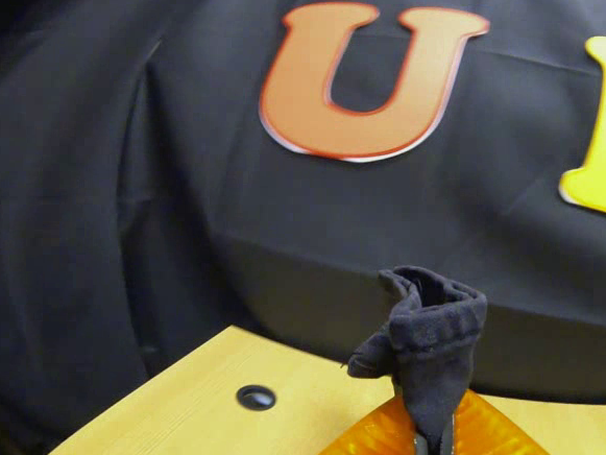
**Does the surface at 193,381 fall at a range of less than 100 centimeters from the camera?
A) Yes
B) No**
A)

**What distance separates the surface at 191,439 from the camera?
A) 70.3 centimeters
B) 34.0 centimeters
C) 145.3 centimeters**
B)

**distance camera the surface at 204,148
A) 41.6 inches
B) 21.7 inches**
B)

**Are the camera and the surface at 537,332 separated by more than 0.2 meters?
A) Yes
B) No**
A)

